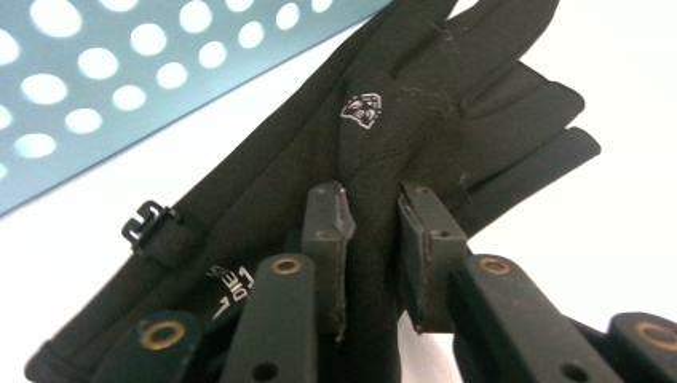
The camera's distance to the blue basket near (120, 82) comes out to 10.4 centimetres.
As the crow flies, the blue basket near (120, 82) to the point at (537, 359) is 12.3 centimetres.
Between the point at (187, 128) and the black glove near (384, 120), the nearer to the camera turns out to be the black glove near (384, 120).
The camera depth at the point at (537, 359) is 4.7 centimetres.
